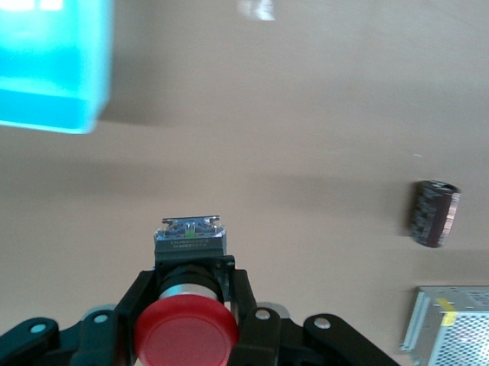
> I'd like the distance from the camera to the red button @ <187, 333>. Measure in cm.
That's 11.8 cm.
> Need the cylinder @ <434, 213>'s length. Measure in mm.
About 63 mm.
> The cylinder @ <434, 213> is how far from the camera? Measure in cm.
That's 31.5 cm.
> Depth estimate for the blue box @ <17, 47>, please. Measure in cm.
27.1 cm from the camera.
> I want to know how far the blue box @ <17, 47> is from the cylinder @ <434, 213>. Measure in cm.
roughly 39.7 cm
